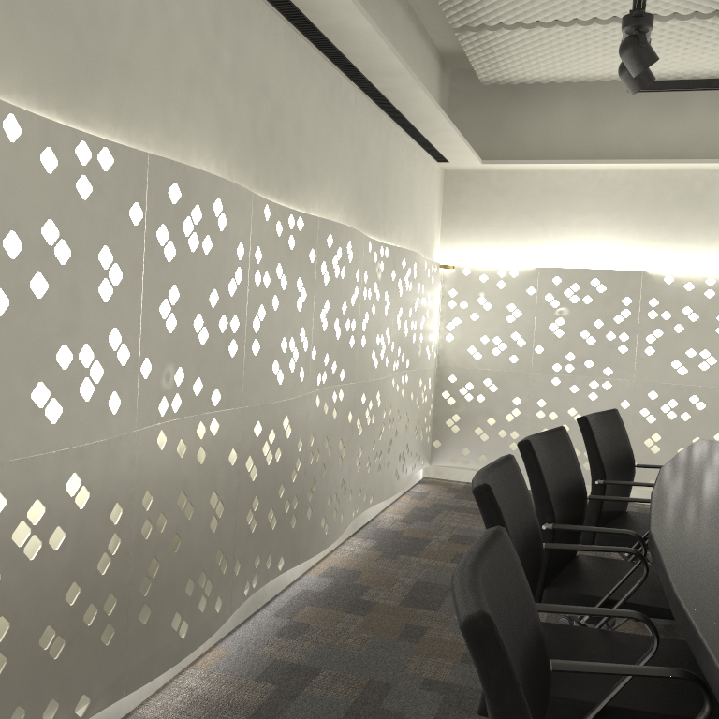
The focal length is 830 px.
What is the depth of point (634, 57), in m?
2.835
